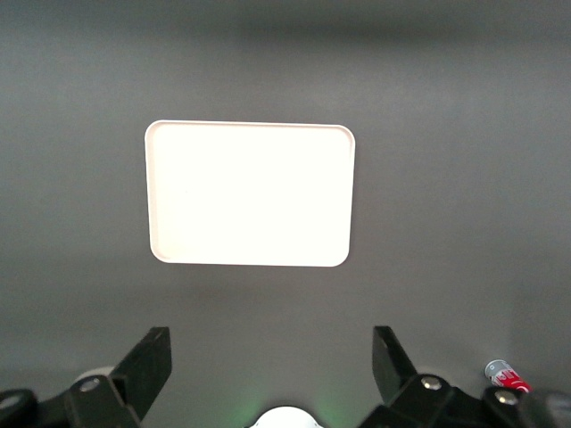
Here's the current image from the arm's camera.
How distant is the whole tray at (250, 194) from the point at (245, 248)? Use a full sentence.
Between the point at (245, 248) and the whole tray at (250, 194), the distance is 102 mm.
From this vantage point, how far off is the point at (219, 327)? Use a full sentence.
In this image, the depth of the point at (219, 327) is roughly 679 mm.
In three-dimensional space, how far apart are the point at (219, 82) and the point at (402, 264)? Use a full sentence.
The vector from the point at (219, 82) to the point at (402, 264) has a length of 473 mm.
